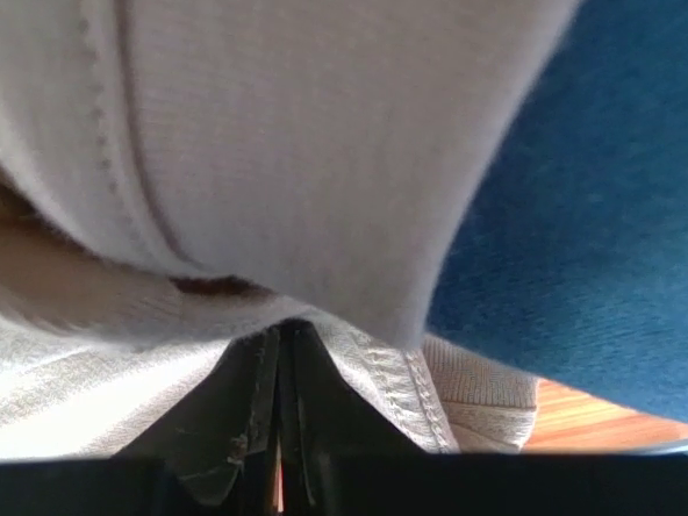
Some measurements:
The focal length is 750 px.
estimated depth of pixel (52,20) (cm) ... 6.6
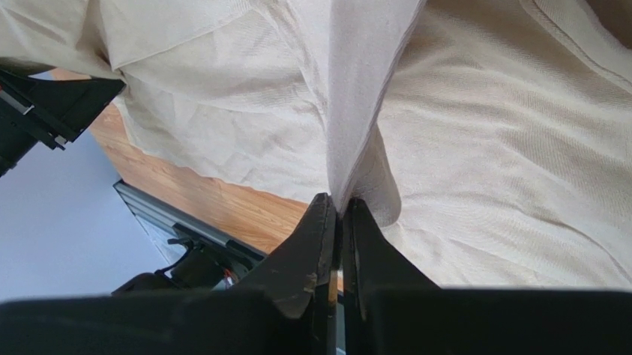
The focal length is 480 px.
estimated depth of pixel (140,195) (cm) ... 87.4
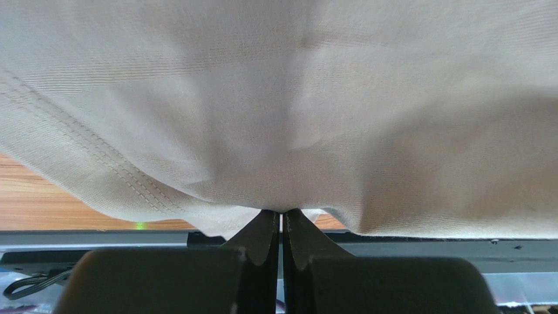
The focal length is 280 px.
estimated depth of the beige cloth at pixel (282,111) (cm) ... 9.9
